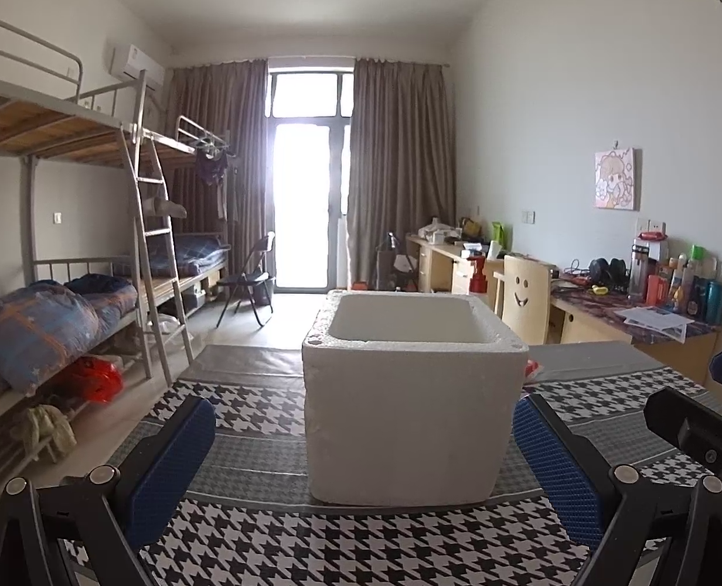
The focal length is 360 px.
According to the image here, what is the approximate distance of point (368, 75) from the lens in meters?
3.484

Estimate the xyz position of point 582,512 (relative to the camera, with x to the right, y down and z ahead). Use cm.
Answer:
(5.2, 5.1, 6.1)

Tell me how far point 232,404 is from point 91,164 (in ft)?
10.079

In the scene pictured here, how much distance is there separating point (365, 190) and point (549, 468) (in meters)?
3.865

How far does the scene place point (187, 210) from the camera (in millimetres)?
3641

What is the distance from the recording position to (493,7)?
2307mm

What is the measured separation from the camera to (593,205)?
156.7cm

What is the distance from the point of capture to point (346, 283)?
4071mm

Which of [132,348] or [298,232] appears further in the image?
[298,232]

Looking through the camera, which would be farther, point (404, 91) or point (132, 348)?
point (404, 91)

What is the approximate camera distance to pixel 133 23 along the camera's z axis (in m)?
2.252

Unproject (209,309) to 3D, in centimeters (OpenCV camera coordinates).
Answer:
(-148.7, 16.1, 333.3)

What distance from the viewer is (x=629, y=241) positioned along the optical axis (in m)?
1.318

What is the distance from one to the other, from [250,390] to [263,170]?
353.6 centimetres

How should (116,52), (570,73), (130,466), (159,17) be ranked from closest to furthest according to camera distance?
(130,466), (570,73), (116,52), (159,17)

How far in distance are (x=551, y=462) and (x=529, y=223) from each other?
2517mm

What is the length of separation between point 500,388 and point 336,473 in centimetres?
15.1

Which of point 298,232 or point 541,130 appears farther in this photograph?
point 298,232

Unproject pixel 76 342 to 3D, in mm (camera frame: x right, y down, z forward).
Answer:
(-1030, 180, 1001)

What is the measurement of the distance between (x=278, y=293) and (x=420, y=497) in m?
3.903

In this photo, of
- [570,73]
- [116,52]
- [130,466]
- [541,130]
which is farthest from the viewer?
[116,52]

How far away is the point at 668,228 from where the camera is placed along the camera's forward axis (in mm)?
1061

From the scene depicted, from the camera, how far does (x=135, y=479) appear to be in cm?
6.3
